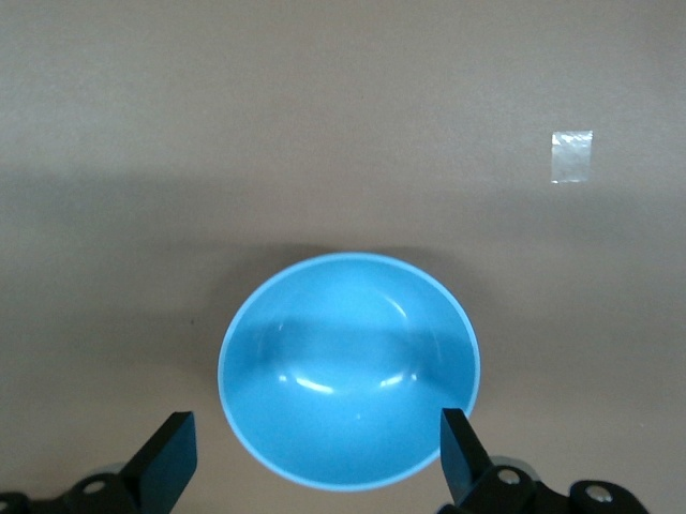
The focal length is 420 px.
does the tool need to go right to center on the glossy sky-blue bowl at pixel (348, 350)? Yes
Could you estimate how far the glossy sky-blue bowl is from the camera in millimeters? 263 mm from the camera.
